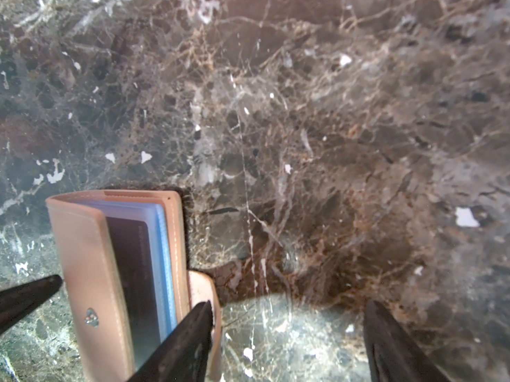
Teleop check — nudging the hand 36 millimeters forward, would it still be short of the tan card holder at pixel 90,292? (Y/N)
N
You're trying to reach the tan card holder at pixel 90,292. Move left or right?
left
